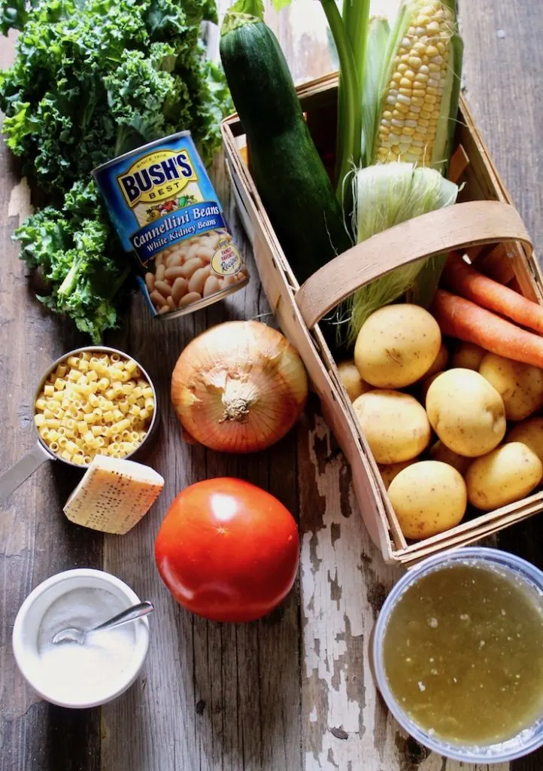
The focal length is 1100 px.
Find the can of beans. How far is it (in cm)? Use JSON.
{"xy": [171, 225], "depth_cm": 71.4}
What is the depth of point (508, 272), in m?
0.716
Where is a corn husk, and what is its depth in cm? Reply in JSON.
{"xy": [384, 213], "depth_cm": 68.9}
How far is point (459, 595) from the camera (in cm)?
66.8
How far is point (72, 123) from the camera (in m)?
0.736
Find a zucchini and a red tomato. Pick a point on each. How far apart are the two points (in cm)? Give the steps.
Zucchini: pixel (280, 147), depth ≈ 70.0 cm
Red tomato: pixel (227, 550), depth ≈ 69.0 cm
Gap in the image plane ≈ 25.7 cm
Depth gap = 70.0 − 69.0 = 1.0 cm
Total distance = √(gap in the image plane² + depth gap²) = √(25.7² + 1.0²) = 25.7 cm
